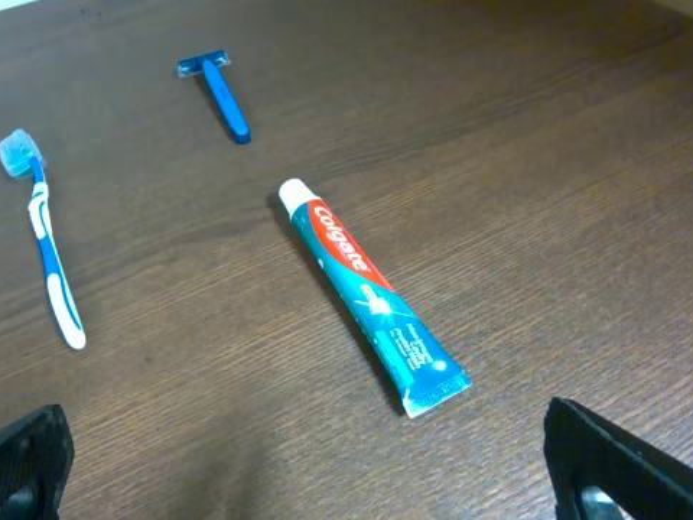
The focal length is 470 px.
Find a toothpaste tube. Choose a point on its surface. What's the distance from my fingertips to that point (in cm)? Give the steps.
Where the fingertips would meet: at (292, 430), depth ≈ 9.5 cm
Toothpaste tube: at (428, 374), depth ≈ 20.9 cm
Ahead = object depth - fingertip depth = 20.9 - 9.5 = 11.4 cm
Right of the fingertips ≈ 6.0 cm
Down from the fingertips ≈ 1.7 cm
Straight-line distance = sqrt(ahead^2 + right^2 + down^2) = sqrt(11.4^2 + 6.0^2 + 1.7^2) = 13.0 cm
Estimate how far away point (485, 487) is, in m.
0.188
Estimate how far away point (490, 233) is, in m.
0.268
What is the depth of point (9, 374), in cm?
23.1
